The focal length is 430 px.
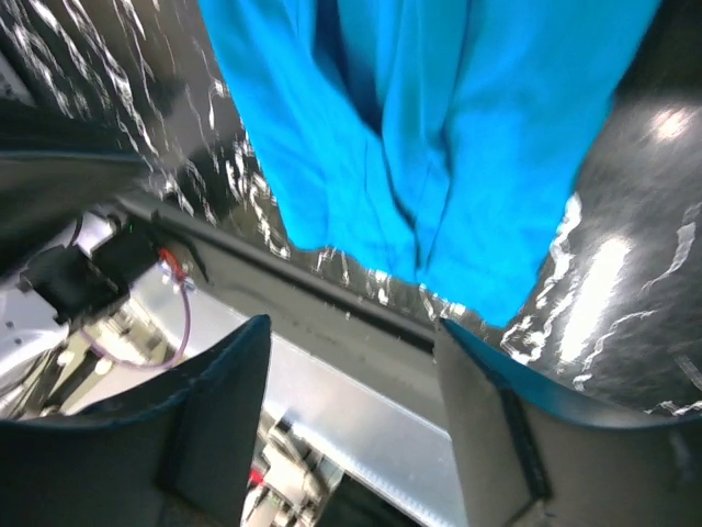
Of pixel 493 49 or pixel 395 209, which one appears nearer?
pixel 493 49

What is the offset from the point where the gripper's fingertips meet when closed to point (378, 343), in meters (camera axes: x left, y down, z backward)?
(-0.022, 0.046, -0.228)

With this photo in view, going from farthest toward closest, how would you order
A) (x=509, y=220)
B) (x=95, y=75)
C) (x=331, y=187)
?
(x=95, y=75), (x=331, y=187), (x=509, y=220)

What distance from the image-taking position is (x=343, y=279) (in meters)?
0.343

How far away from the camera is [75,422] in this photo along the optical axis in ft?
0.167

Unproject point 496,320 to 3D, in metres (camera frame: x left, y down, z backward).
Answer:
(-0.082, 0.030, -0.250)

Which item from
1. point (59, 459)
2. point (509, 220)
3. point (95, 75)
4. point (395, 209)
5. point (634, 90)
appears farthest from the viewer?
point (95, 75)

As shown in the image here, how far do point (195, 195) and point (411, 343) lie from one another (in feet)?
0.784

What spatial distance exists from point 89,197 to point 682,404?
0.999 feet

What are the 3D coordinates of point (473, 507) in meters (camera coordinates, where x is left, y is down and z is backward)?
(-0.028, 0.056, -0.100)

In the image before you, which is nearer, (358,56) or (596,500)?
(596,500)

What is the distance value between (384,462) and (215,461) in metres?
0.606

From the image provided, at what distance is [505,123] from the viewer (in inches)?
6.51

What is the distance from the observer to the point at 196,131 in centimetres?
32.2

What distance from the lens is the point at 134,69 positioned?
1.034 feet

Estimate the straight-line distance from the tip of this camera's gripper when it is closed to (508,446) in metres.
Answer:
0.080

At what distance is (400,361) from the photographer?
14.77 inches

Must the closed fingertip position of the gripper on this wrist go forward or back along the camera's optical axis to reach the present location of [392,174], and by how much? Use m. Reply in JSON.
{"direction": "forward", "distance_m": 0.060}

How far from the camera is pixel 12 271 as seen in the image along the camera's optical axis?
0.175m

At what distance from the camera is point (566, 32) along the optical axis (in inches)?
5.19

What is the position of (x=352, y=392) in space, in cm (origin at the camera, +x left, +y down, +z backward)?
(0.3, 14.5, -50.2)

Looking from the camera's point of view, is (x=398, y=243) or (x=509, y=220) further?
(x=398, y=243)

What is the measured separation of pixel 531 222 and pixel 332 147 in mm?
113

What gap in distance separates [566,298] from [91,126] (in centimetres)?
23.7

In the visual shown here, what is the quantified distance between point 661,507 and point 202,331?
2.525ft

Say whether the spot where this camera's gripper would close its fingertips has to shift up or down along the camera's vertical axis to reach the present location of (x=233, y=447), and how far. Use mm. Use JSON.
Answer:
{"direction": "down", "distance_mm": 23}

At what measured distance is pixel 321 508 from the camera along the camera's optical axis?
1057 mm
